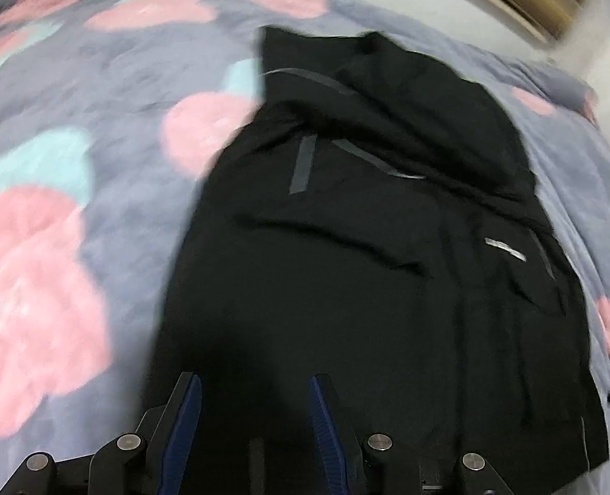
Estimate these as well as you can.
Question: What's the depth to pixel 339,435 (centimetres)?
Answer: 7.5 cm

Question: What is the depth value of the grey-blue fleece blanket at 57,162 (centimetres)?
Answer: 23.2 cm

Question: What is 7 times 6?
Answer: It's 42.

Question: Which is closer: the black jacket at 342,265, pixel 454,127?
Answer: The black jacket at 342,265

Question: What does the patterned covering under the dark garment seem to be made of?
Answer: It seems to be made of soft, fuzzy fleece-like fabric.

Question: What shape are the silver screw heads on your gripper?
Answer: The screw heads are round.

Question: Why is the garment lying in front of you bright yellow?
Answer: The garment isn't yellow; it is black.

